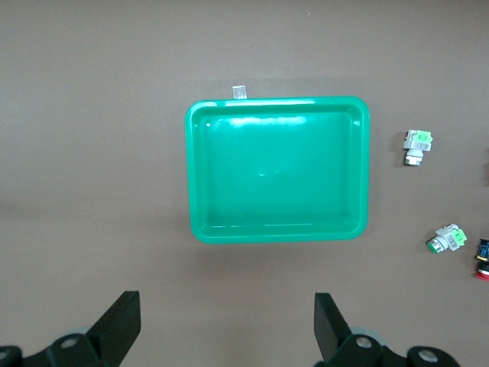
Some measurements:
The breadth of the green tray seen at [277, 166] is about 12.9 in.
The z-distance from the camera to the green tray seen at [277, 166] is 22.3 in.
